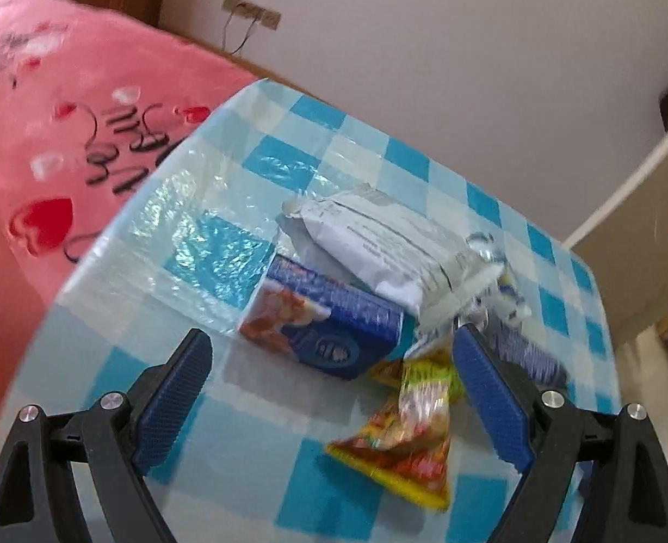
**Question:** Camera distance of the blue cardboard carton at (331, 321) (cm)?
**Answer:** 15.2 cm

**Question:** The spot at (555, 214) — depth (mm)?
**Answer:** 1290 mm

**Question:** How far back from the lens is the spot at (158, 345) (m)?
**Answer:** 0.158 m

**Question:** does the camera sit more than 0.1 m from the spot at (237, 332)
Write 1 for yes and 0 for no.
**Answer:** 1

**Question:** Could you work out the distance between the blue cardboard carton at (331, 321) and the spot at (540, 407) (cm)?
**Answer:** 10.0 cm

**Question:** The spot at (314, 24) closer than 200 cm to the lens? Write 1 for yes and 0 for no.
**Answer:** 1

